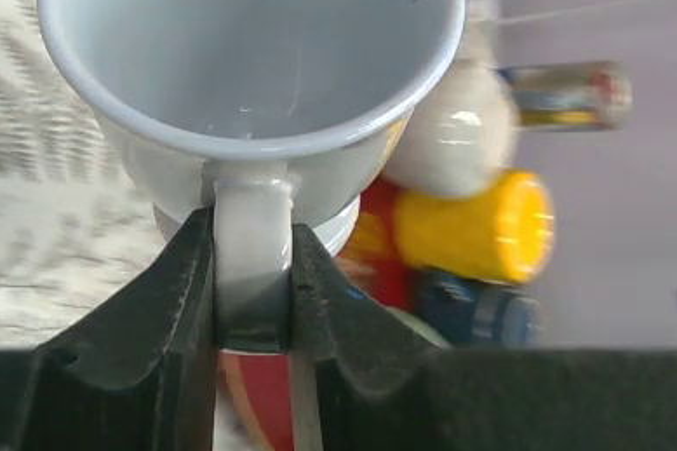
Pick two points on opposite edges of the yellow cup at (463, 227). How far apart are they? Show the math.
Actual size ≈ 11.8 cm
Edge pixels: (394, 227), (552, 227)
Size in pixels = 552 − 394 = 158 px
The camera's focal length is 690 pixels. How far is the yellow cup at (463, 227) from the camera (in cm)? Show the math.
Depth = focal length × actual size / size in pixels = 690 × 11.8 / 158 = 51.5 cm
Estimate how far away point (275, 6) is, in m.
0.177
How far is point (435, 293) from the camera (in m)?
0.517
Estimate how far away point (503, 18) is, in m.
0.686
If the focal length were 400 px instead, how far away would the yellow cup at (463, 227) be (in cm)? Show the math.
Depth = focal length × actual size / size in pixels = 400 × 11.8 / 158 = 29.9 cm
